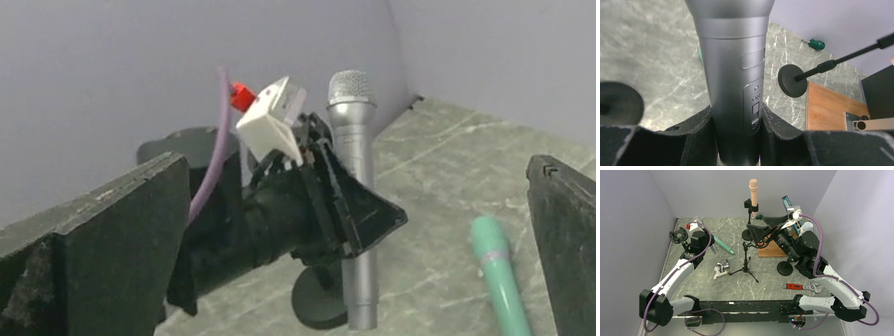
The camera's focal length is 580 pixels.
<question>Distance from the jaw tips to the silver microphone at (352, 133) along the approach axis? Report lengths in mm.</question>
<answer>234 millimetres.</answer>
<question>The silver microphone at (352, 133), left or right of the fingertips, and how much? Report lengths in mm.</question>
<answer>Left 18 millimetres.</answer>
